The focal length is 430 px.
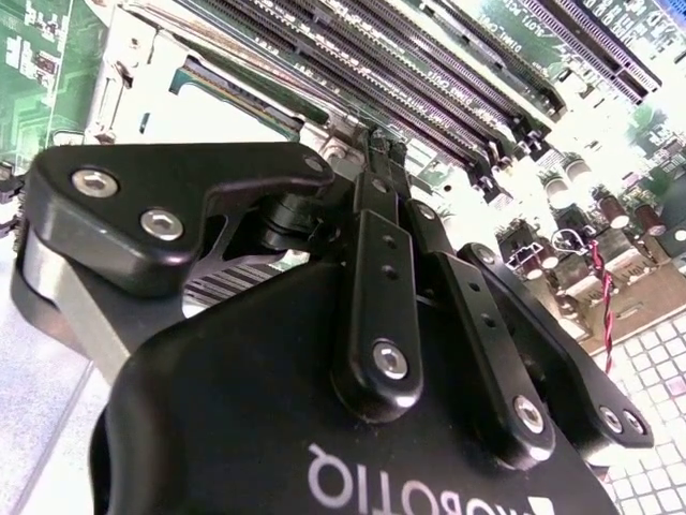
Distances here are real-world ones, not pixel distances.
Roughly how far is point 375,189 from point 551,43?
67 millimetres

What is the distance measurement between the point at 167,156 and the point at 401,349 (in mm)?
63

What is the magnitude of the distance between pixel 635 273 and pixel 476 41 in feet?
0.373

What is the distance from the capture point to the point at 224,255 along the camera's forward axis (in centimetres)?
10.9

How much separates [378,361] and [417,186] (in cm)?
9.8

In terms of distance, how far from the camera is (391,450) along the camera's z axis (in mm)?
66

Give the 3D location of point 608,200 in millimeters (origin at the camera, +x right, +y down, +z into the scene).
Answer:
(102, -21, 160)

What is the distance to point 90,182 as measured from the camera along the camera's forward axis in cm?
7.5

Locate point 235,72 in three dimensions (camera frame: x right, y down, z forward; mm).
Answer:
(-32, -56, 129)

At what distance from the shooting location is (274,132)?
13.9 cm

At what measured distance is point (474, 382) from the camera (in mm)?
81

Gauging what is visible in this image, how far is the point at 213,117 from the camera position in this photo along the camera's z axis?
0.135 metres

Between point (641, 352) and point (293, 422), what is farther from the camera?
point (641, 352)

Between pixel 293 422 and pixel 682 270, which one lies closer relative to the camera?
pixel 293 422

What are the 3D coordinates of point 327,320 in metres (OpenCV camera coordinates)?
(-0.003, 0.012, 0.082)

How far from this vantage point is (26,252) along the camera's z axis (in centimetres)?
7.9

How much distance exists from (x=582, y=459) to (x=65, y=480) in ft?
0.527

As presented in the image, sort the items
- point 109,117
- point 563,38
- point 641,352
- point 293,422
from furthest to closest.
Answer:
point 641,352 > point 109,117 > point 563,38 > point 293,422

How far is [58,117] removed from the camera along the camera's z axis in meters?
0.144

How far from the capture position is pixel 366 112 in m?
0.139

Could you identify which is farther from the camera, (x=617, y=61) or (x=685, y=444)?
(x=685, y=444)

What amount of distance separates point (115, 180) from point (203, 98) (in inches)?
2.49

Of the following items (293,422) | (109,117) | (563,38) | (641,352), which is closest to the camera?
(293,422)
